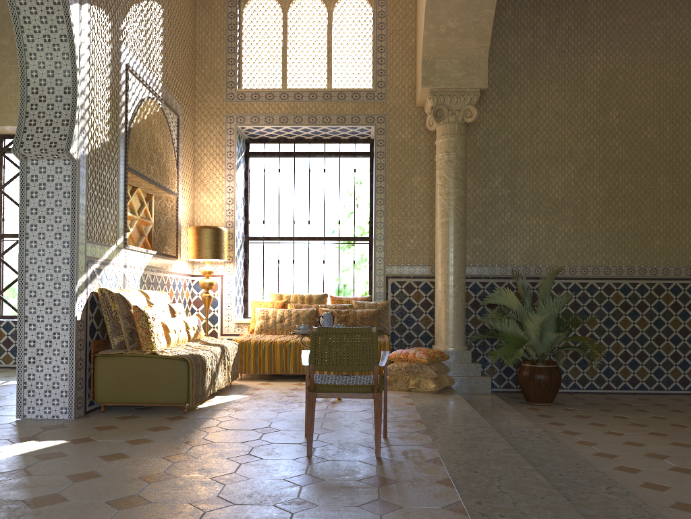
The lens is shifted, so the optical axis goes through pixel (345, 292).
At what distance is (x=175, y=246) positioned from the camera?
36.1 feet

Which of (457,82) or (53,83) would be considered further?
(457,82)

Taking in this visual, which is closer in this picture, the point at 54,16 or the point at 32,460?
the point at 32,460

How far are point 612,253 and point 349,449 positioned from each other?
8.37m

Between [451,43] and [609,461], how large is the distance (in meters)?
7.58

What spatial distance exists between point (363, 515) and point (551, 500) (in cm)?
145

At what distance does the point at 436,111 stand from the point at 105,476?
8.65 m

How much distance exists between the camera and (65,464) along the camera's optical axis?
17.1 feet

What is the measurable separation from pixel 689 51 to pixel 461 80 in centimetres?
491

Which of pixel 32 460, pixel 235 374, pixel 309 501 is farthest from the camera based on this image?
pixel 235 374

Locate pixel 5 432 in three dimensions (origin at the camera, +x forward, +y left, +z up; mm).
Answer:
(6463, 3675, -1504)

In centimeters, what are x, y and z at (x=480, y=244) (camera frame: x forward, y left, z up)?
(1198, -271, 96)

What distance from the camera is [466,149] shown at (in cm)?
1200

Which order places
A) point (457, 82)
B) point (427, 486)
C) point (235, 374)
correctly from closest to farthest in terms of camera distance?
point (427, 486) → point (235, 374) → point (457, 82)

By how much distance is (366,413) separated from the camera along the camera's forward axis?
25.1 ft

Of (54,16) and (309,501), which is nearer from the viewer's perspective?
(309,501)

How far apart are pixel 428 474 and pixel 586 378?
800cm

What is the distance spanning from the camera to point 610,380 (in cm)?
1187

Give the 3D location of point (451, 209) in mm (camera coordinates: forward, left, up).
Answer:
(11079, -1971, 1551)

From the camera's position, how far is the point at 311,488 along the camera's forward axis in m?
4.61

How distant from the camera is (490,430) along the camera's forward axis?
6.79 meters

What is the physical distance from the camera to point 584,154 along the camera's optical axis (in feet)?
39.2

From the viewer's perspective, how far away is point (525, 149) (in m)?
12.0
